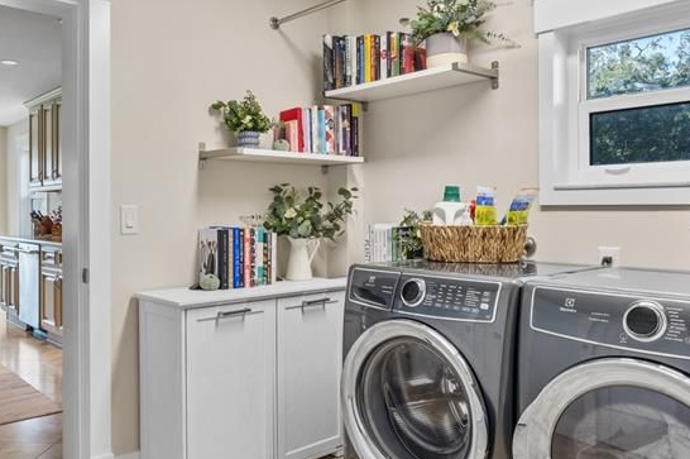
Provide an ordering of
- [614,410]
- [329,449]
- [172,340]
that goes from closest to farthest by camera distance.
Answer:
[614,410]
[172,340]
[329,449]

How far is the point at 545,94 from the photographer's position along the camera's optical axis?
2.62 metres

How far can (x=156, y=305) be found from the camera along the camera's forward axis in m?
2.46

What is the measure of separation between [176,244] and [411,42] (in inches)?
55.3

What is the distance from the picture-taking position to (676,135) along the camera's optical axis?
246cm

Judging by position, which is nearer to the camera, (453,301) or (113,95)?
(453,301)

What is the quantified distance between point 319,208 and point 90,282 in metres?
1.13

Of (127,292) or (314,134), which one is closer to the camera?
(127,292)

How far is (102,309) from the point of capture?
2.47 m

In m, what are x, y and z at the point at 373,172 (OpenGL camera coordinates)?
(0.14, 0.30, -3.36)

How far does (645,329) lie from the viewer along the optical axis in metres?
1.52

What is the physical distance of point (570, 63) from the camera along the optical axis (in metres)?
2.69

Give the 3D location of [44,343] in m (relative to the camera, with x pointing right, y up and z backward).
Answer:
(-2.64, -1.00, -5.37)

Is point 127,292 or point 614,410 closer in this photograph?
point 614,410

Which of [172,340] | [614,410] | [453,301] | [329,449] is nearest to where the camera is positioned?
[614,410]

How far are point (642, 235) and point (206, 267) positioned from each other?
173 centimetres

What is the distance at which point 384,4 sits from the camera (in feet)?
10.7

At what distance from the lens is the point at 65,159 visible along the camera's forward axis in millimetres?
2521

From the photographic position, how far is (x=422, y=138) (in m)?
3.12

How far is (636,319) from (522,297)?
31 cm

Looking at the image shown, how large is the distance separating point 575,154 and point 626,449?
1.42 m

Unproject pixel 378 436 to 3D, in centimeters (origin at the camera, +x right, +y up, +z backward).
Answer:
(10, -68, -210)

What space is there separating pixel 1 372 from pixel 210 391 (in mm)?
2803
